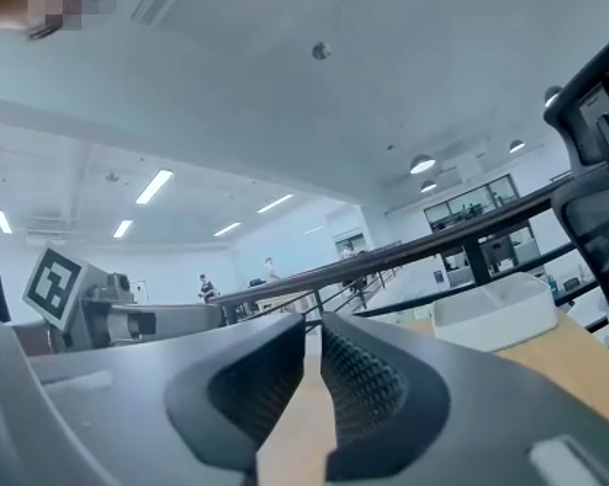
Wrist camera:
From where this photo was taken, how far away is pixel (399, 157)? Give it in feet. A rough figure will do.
~16 ft
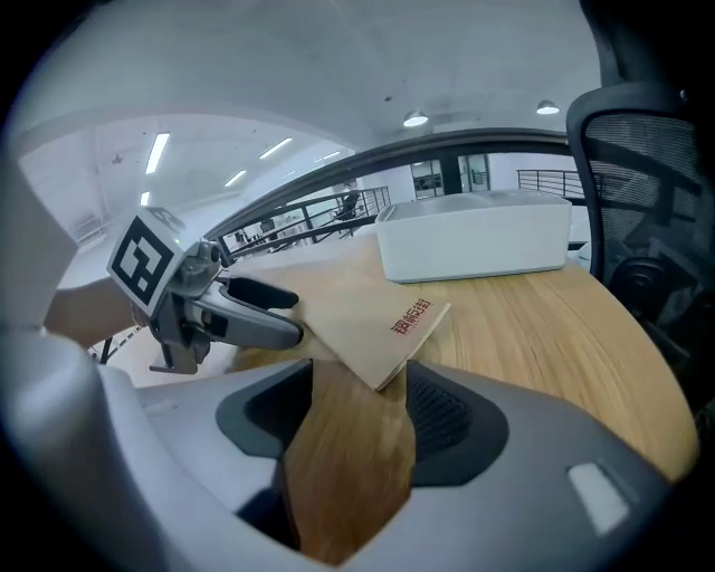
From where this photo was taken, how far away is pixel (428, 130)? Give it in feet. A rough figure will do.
~13 ft
